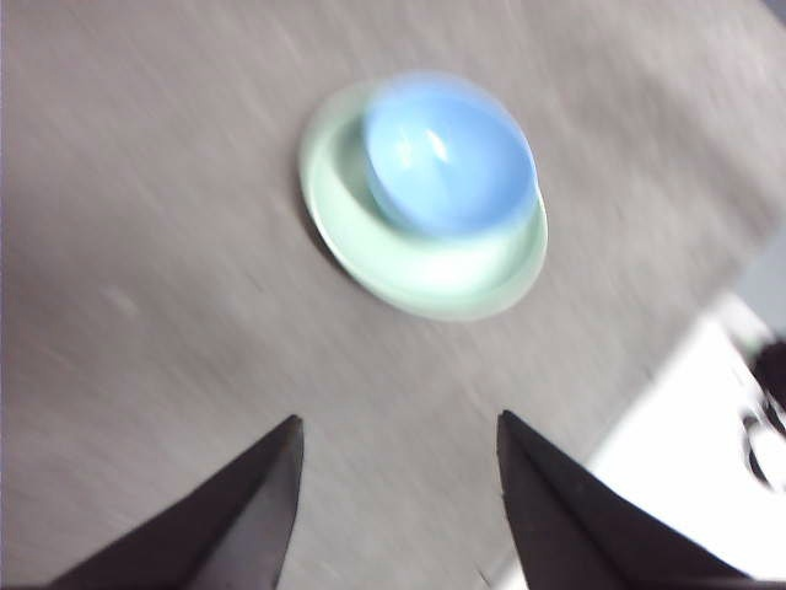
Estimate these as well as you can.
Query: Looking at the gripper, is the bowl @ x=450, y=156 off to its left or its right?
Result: Right.
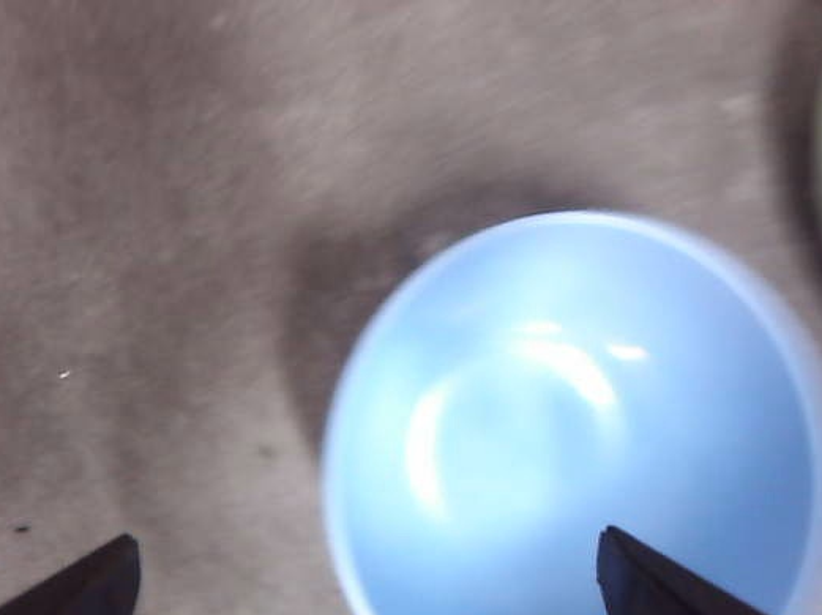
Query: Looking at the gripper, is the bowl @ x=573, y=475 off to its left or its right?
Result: Right.
